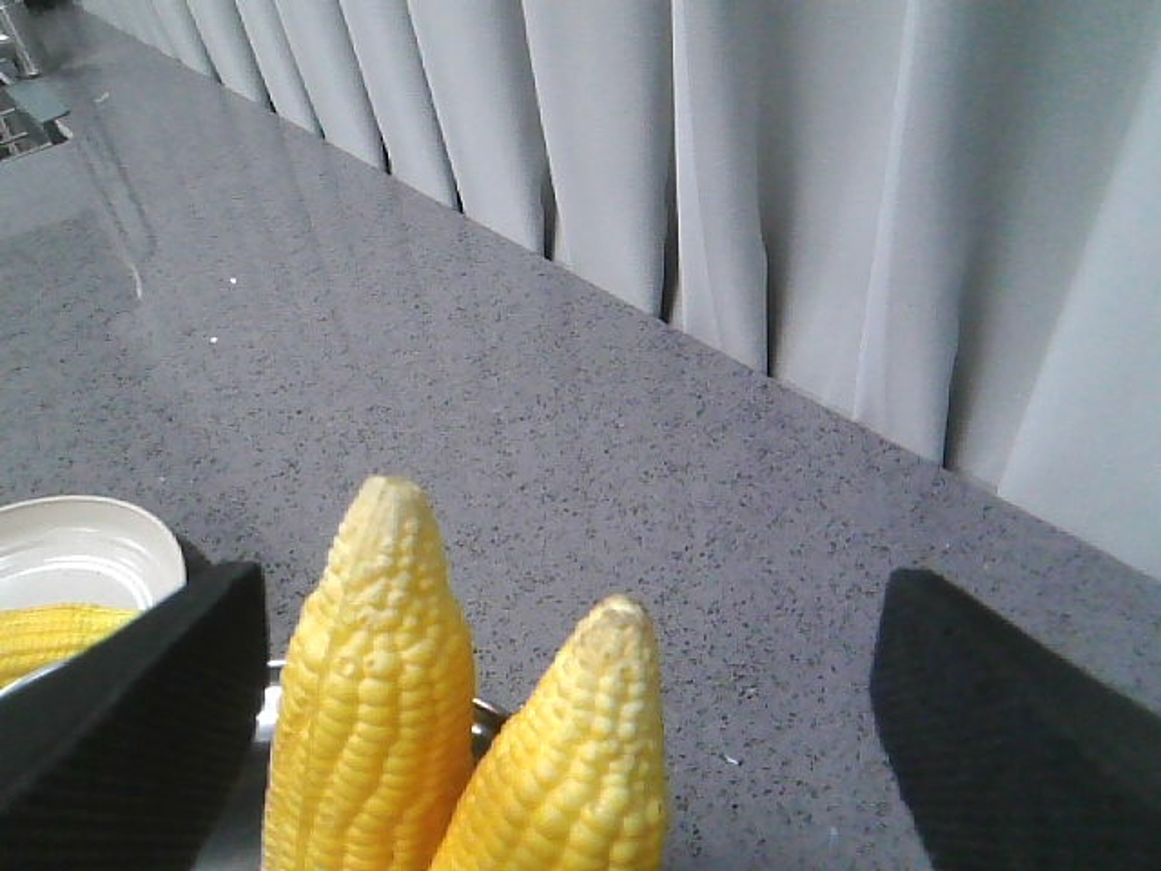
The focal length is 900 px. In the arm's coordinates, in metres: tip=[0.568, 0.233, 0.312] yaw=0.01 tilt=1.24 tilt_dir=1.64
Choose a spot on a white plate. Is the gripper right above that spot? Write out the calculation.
White plate: pixel (69, 548)
Where the gripper would land: (627, 827)
Offset right in the image ≈ -0.302 m
Offset up in the image ≈ 0.244 m
Image right, in the arm's axes = (cos(yaw), sin(yaw)) = (cos(0.01), sin(0.01)) = (1.000, 0.010)
Image up, in the arm's axes = (-sin(yaw), cos(yaw)) = (-0.010, 1.000)
Move = offset right * image right + offset up * image up = -0.302 * (1.000, 0.010) + 0.244 * (-0.010, 1.000) = (-0.304, 0.241) m
Target = tip + move = (0.568, 0.233) + (-0.304, 0.241) = (0.264, 0.474) m
Distance to move = sqrt((-0.304)^2 + 0.241^2) = 0.388 m
Lined up (within 0.02 m)? 0.388 >= 0.02, so no
